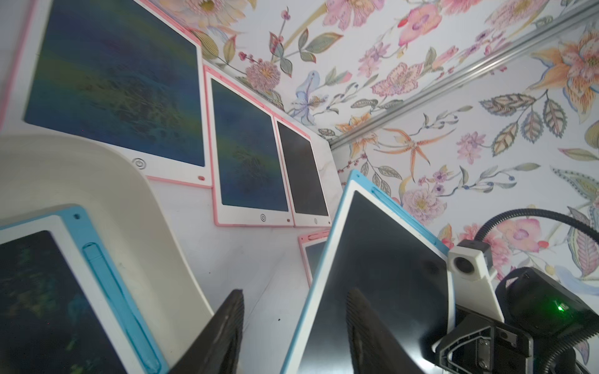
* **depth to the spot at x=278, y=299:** 33.9 centimetres
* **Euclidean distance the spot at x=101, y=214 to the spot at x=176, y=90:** 19.4 centimetres
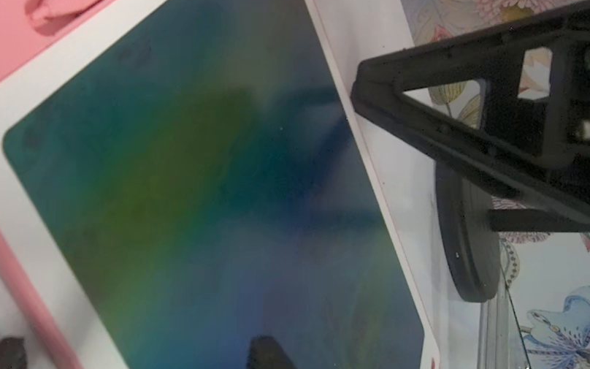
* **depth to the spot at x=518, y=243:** 61.0 centimetres
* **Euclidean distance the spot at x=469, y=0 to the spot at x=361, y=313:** 32.9 centimetres
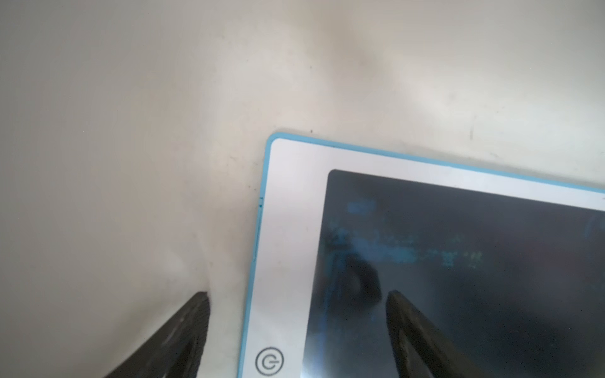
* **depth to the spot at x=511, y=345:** 11.0 centimetres
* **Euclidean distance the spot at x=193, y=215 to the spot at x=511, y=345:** 17.1 centimetres
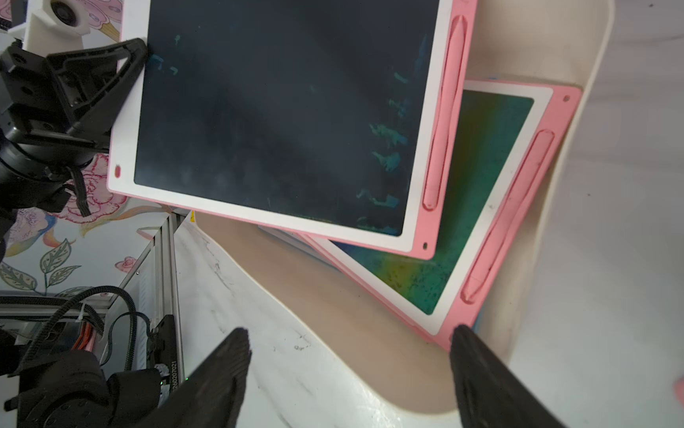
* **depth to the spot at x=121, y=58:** 20.6 centimetres
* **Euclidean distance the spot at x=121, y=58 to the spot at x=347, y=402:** 32.0 centimetres
